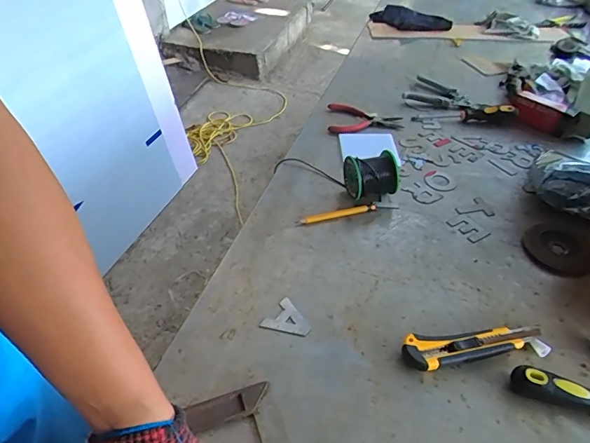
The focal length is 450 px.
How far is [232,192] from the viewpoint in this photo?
1.887 m

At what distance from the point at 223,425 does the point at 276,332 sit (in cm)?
12.1

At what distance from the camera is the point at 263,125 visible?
88.96 inches

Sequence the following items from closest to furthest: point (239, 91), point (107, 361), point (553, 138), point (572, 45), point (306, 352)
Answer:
point (107, 361) → point (306, 352) → point (553, 138) → point (572, 45) → point (239, 91)

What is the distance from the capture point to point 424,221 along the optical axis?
2.259ft

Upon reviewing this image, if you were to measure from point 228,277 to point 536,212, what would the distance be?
1.610ft

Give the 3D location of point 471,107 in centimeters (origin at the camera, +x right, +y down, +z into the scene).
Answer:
(37.8, -24.3, 95.4)

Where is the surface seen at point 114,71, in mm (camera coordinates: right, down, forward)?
(-630, -525, 1560)

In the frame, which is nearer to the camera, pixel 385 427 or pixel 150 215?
pixel 385 427

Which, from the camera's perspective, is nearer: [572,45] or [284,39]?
[572,45]

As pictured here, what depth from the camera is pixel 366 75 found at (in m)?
1.063

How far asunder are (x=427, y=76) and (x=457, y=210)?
44.8cm

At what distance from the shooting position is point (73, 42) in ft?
4.965

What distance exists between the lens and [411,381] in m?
0.494

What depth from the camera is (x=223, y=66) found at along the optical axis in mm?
2562

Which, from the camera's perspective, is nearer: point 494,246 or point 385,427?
point 385,427

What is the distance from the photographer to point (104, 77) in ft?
5.160

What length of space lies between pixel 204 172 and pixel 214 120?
1.362 feet

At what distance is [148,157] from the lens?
173.0 cm

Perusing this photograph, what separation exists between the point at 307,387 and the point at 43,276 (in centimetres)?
29.9

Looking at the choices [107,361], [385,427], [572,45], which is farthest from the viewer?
[572,45]

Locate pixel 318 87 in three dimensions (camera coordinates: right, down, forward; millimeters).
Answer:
(129, -732, 2451)

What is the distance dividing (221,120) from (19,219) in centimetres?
207.9
